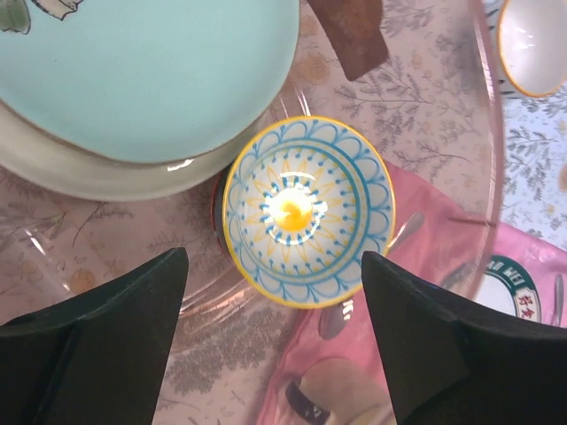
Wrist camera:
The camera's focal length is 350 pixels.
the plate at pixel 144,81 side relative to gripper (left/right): Left
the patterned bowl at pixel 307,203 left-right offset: Right by 2.5 cm
